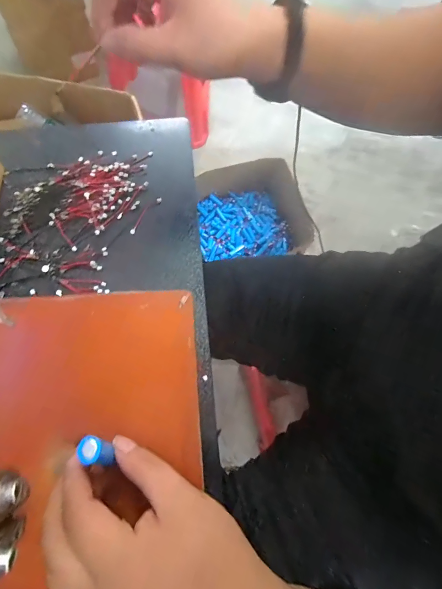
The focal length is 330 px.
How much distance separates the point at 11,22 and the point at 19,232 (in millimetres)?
1069

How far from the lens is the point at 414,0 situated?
5.033 ft

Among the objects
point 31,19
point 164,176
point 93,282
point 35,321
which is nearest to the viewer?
point 35,321

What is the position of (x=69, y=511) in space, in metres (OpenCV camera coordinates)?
(-0.087, 0.122, 0.186)

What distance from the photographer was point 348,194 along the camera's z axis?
46.84 inches

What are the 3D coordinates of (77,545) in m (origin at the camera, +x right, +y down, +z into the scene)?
(-0.078, 0.134, 0.178)

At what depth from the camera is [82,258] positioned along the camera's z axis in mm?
376

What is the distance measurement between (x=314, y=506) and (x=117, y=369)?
37.0cm

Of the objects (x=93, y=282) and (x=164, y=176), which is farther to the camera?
(x=164, y=176)

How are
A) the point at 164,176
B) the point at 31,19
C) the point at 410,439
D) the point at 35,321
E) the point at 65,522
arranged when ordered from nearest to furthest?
the point at 65,522, the point at 35,321, the point at 164,176, the point at 410,439, the point at 31,19

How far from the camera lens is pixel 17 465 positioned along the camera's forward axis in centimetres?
20.8

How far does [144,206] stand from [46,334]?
211mm

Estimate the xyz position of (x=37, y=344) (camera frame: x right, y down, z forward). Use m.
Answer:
(-0.148, 0.039, 0.250)

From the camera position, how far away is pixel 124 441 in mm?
227

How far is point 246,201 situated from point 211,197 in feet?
0.365

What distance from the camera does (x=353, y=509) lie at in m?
0.467

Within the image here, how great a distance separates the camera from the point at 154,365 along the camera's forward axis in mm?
256

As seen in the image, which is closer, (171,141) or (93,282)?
(93,282)

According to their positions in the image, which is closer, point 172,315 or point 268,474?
point 172,315

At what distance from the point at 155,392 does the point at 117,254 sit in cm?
20.0

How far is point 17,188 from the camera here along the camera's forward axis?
38.6cm

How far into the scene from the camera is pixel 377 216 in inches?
46.96

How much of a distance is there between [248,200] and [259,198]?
0.108 ft
